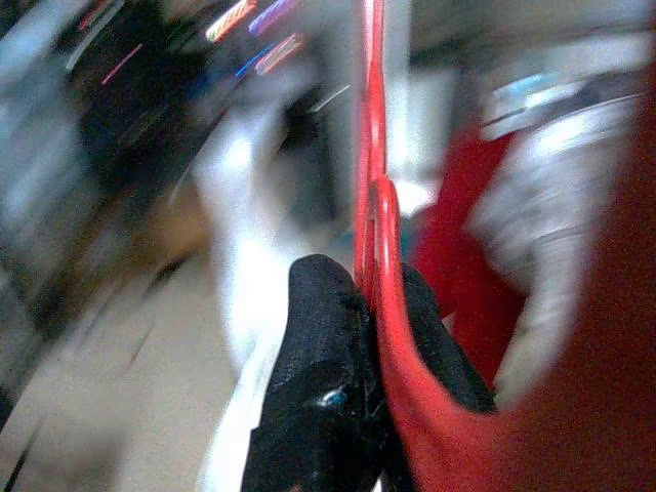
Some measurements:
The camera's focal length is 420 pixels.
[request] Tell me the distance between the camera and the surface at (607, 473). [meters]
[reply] 0.070 metres
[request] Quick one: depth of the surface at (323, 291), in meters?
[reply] 0.076 metres
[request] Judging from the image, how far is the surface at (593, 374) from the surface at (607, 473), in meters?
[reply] 0.029 metres
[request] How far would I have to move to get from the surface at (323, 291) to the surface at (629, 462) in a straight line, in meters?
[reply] 0.060 metres
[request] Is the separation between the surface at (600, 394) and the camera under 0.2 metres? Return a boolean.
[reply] True
